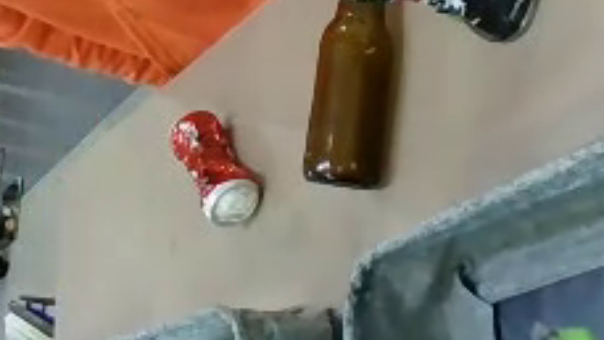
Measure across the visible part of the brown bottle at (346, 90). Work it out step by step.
Actual size: about 5.5 cm
Opposite edges: (315, 87), (391, 96)
Size in the image = sqrt((391 - 315)^2 + (96 - 87)^2) = 77 px
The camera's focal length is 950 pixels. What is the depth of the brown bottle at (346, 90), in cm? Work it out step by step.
Depth = focal length * actual size / size in the image = 950 * 5.5 / 77 = 67.9 cm
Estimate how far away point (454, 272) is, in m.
0.550
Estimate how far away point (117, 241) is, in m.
1.097
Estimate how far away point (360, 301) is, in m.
0.531
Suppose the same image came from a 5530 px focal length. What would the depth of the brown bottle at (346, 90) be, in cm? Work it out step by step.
Depth = focal length * actual size / size in the image = 5530 * 5.5 / 77 = 395.0 cm
